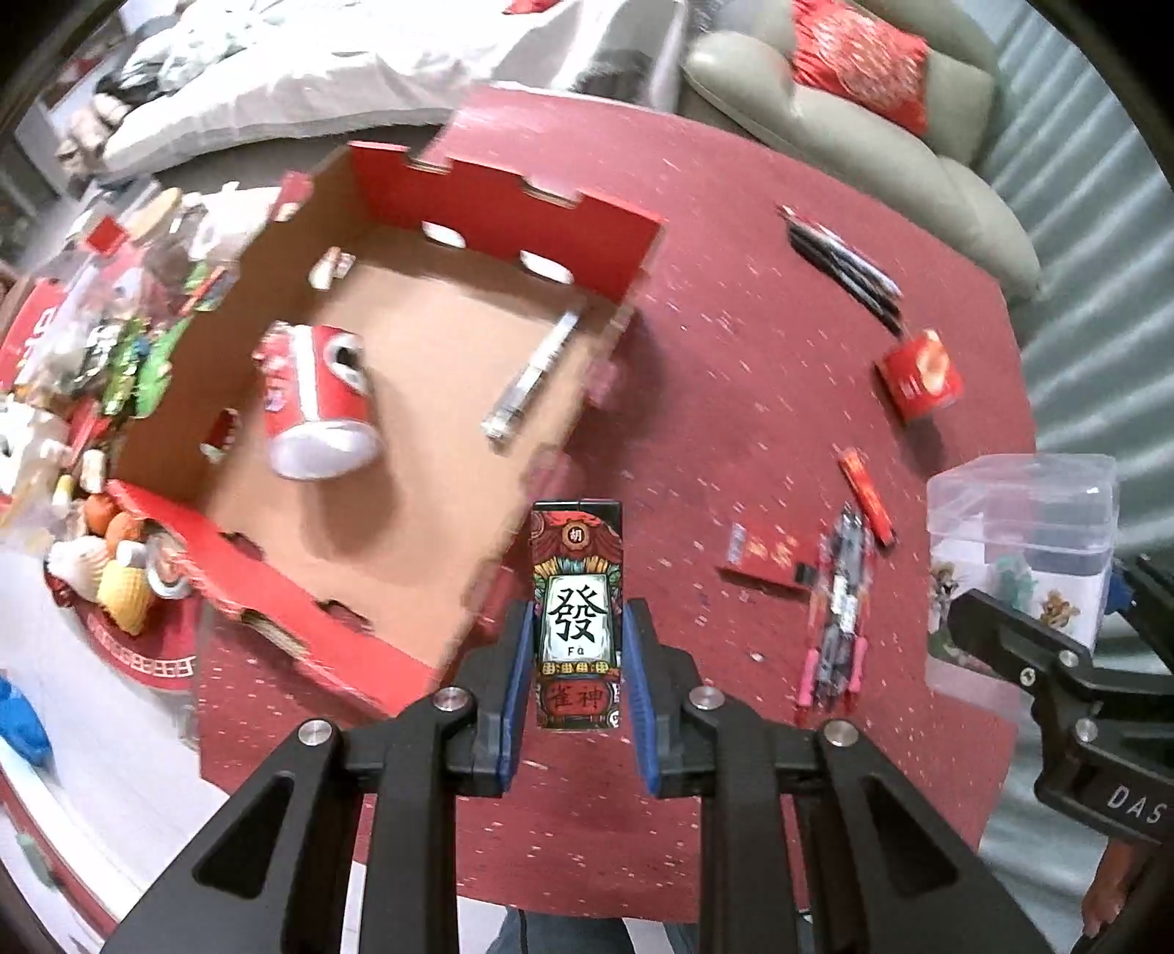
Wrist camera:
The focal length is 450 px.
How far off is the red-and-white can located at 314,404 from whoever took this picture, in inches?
around 7.8 in
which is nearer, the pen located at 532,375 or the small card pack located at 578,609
the small card pack
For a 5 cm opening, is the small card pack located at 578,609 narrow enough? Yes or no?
yes
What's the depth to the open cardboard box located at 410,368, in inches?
around 10.8 in
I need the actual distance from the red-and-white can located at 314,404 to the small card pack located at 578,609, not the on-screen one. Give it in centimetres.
around 17.5 cm
